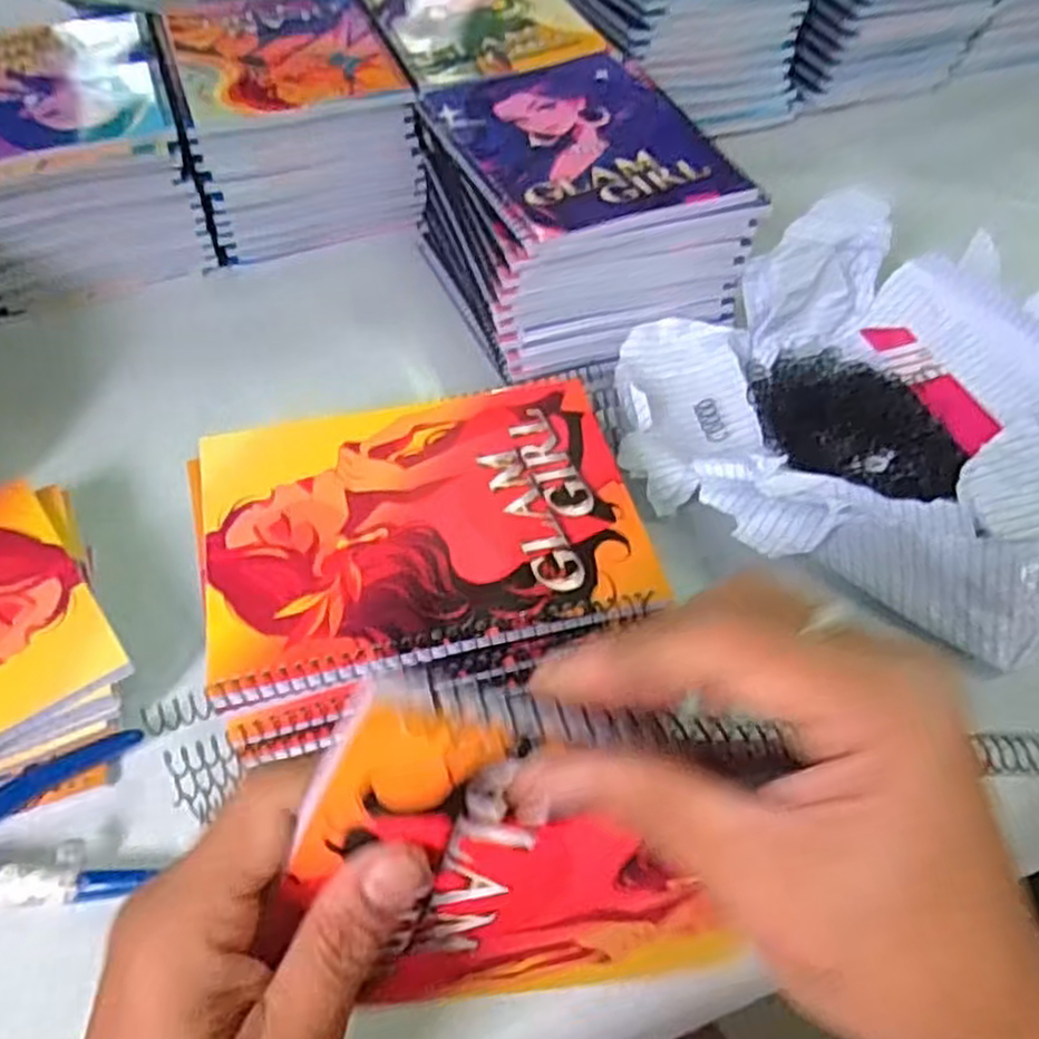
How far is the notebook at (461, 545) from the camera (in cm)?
39.7
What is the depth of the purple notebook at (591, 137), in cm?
53.8
